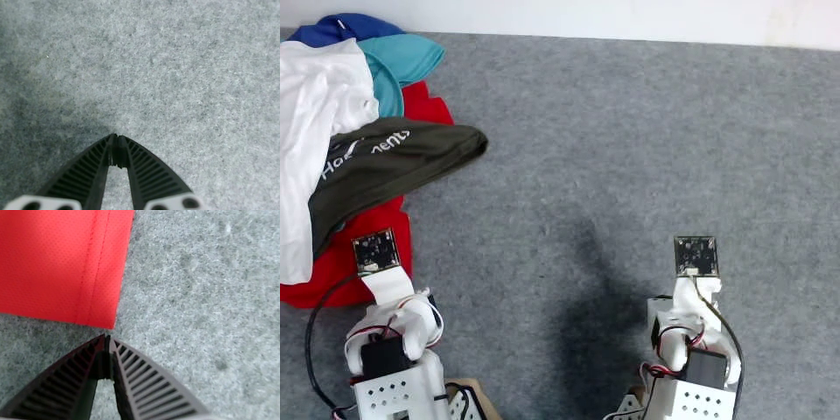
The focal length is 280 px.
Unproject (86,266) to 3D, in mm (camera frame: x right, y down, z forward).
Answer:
(-23, -21, 117)

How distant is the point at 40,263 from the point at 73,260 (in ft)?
0.044

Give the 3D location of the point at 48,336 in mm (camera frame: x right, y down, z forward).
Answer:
(-41, 10, 124)

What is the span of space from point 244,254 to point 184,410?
0.085 m

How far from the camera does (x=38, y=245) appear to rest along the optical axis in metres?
0.112

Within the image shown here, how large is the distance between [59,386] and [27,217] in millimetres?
70

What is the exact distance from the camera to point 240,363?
13.6 cm

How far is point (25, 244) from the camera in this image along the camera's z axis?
0.111 m

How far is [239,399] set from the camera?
5.33 inches

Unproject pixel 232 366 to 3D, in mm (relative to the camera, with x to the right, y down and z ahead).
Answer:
(43, 24, 138)

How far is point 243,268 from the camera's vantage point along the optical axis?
0.138 metres

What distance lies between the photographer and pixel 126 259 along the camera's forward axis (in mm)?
130

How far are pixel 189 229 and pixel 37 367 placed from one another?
9.6 centimetres

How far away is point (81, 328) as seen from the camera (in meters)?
0.126

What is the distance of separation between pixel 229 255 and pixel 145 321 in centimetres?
5.1

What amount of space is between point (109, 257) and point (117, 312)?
0.026 metres

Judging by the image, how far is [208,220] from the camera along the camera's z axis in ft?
0.446

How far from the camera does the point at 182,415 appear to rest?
84 mm
